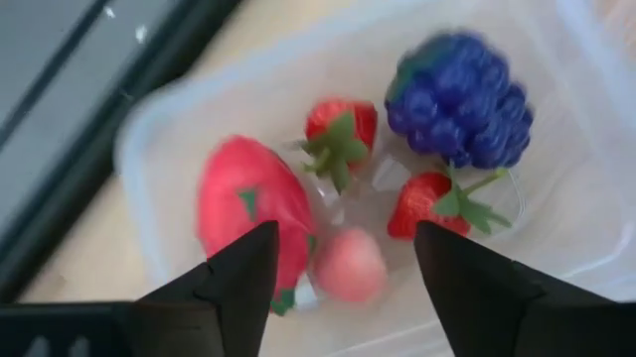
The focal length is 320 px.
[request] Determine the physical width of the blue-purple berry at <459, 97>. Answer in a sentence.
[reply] The breadth of the blue-purple berry at <459, 97> is about 5.6 centimeters.
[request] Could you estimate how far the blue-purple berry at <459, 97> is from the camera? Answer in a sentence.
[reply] Seen from the camera, the blue-purple berry at <459, 97> lies at a depth of 11.2 centimeters.
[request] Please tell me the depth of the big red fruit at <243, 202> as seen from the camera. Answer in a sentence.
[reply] The big red fruit at <243, 202> lies at roughly 11.8 centimeters from the camera.
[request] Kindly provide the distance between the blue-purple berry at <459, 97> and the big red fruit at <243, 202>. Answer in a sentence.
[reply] The distance of the blue-purple berry at <459, 97> from the big red fruit at <243, 202> is about 8.5 centimeters.
